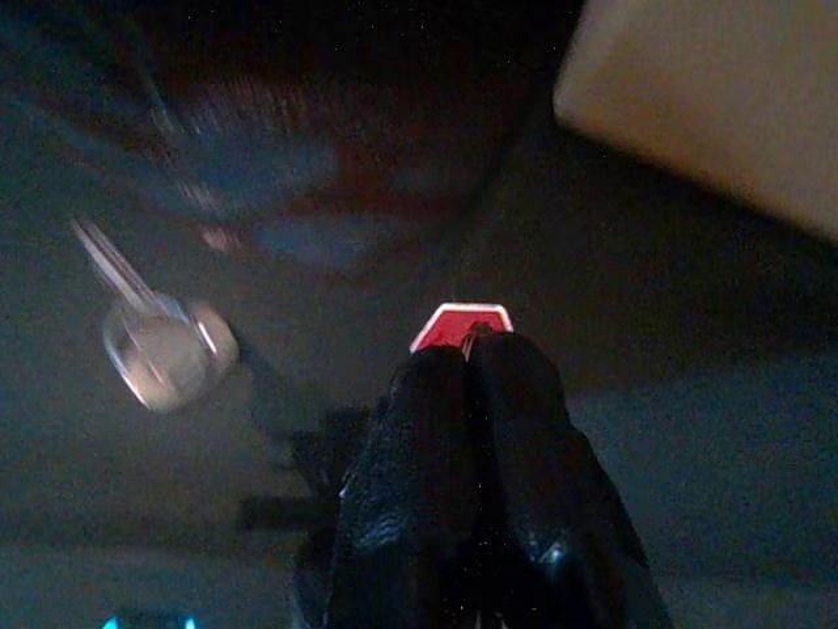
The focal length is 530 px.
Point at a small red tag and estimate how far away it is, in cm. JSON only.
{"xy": [461, 323], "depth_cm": 12.0}
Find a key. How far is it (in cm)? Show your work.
Location: (156, 346)
Edges: (91, 260), (209, 391)
Apparent span = sqrt((209 - 91)^2 + (391 - 260)^2) = 176 px
Physical span ≈ 4.9 cm
Depth = focal length * physical span / apparent span = 530 * 4.9 / 176 = 14.8 cm
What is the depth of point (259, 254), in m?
0.150
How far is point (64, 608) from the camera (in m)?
0.130
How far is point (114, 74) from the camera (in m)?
0.157
